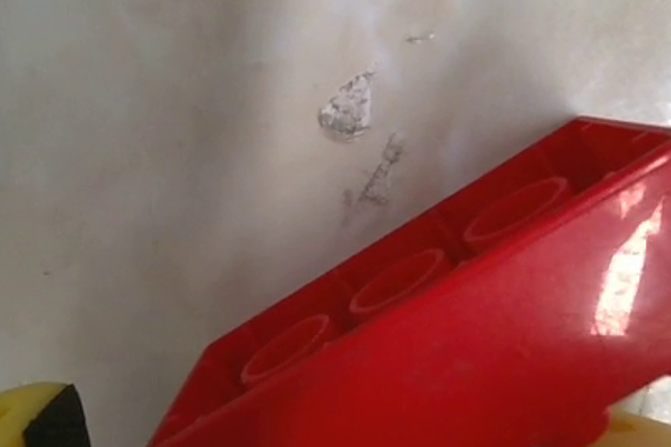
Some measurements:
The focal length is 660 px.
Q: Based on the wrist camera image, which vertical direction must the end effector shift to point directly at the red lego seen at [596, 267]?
Up.
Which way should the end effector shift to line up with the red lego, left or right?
Right.
